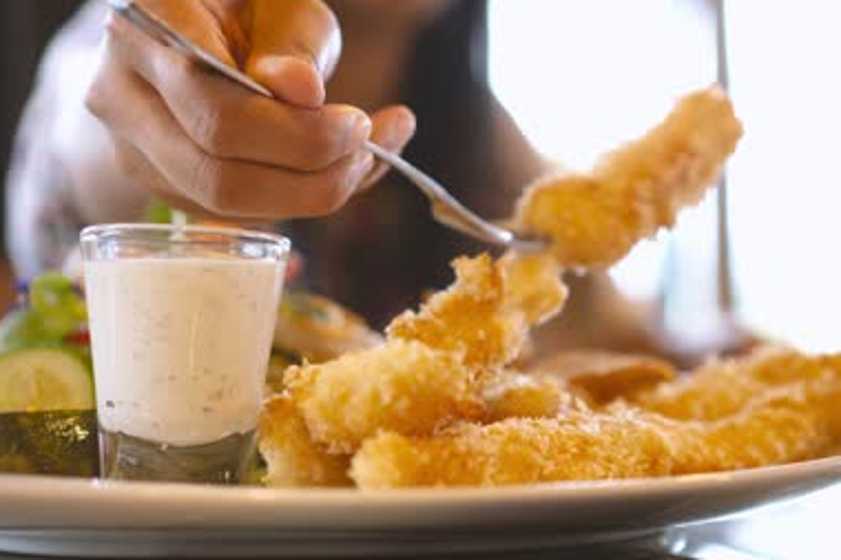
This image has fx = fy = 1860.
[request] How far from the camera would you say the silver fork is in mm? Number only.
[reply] 472
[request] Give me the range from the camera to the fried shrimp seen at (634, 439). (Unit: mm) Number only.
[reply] 434
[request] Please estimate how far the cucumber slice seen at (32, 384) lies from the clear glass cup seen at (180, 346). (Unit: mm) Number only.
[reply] 156
